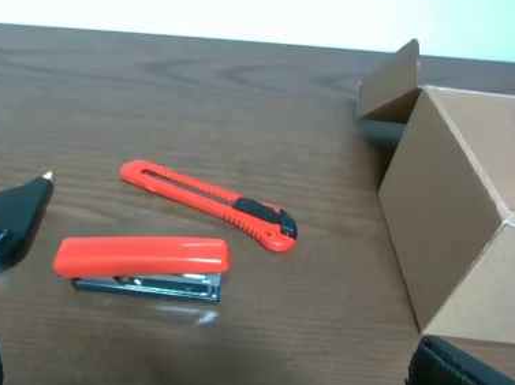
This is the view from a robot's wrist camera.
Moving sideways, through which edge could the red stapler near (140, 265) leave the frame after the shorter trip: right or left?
Left.
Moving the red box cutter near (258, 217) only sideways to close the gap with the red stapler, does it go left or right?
Left.
